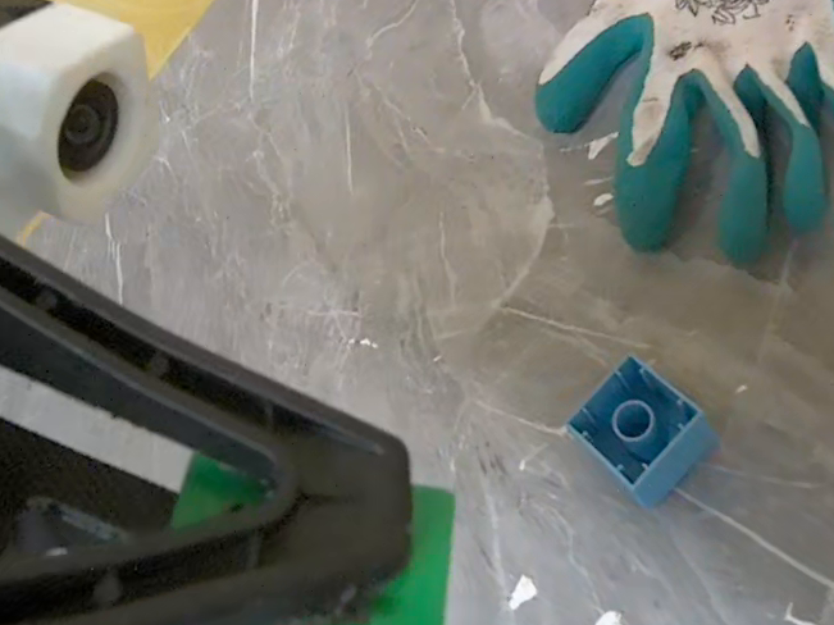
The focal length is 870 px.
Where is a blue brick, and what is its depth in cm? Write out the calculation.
Position in the image: (643, 427)
Edge pixels: (606, 466), (681, 393)
Apparent size = √((681 - 606)² + (466 - 393)²) = 105 px
Real size ≈ 3.2 cm
Distance from the camera = focal length × real size / apparent size = 870 × 3.2 / 105 = 26.5 cm
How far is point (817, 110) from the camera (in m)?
0.31
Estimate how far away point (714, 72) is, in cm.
32.9
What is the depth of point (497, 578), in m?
0.29
